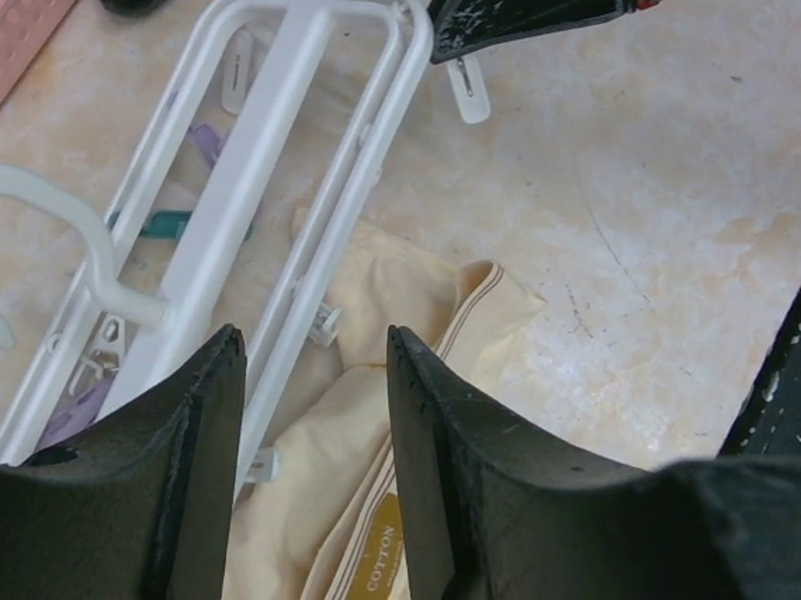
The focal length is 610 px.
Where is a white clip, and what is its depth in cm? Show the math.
Position in the image: (464, 69)
Opposite edges: (460, 58), (479, 121)
Span in pixels = sqrt((479 - 460)^2 + (121 - 58)^2) = 66 px
Actual span: about 3.1 cm
Distance = focal length * actual span / span in pixels = 610 * 3.1 / 66 = 28.7 cm
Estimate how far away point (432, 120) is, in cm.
37.2
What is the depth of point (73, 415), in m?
0.313
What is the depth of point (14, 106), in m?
0.375
